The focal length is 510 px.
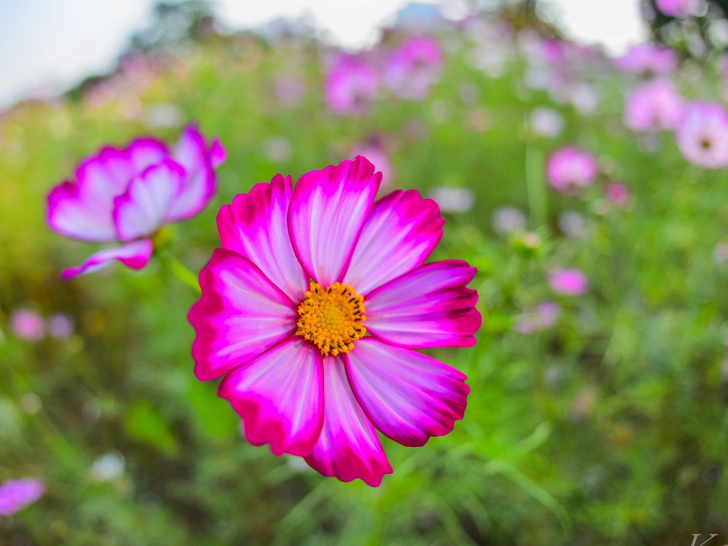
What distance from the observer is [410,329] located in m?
0.30

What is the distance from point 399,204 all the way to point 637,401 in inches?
30.8

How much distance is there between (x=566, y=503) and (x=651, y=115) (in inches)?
33.5

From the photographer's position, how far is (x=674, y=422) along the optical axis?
2.98ft

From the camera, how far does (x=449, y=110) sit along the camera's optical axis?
1.90 metres

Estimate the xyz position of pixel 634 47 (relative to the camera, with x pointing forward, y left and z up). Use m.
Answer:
(1.50, -0.79, 0.66)

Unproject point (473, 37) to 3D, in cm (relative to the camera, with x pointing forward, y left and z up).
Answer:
(242, -52, 114)

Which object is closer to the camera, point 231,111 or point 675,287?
point 675,287

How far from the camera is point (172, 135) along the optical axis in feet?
4.86

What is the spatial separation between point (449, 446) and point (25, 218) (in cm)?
154

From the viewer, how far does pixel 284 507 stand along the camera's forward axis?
104 centimetres

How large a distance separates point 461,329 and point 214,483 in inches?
35.7

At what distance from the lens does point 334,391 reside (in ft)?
0.96

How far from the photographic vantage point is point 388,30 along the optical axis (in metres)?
1.40

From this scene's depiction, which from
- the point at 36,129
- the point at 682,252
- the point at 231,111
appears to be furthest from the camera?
the point at 36,129

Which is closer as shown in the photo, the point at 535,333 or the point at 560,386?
the point at 535,333

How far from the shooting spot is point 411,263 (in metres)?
0.31

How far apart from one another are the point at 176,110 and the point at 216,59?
998 mm

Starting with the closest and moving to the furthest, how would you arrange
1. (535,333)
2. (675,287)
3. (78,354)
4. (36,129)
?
(535,333), (675,287), (78,354), (36,129)

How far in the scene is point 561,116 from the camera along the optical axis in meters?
1.97

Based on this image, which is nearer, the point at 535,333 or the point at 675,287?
the point at 535,333

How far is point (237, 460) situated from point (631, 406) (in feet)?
2.40

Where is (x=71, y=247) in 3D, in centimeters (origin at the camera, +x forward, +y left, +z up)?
(147, 89, 8)
